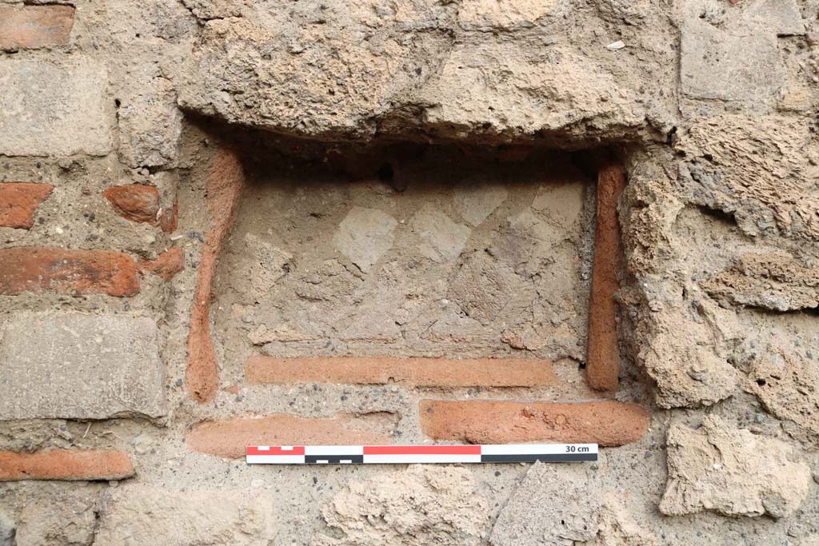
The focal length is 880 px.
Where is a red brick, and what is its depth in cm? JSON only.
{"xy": [400, 372], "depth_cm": 78.5}
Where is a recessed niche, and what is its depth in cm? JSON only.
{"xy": [409, 258], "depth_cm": 80.6}
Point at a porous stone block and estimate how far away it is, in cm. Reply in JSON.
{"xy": [731, 473], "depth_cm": 70.1}
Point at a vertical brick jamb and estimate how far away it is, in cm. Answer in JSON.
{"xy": [201, 310], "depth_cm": 75.7}
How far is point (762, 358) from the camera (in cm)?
71.1
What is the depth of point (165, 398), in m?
0.726
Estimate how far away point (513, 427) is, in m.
0.749
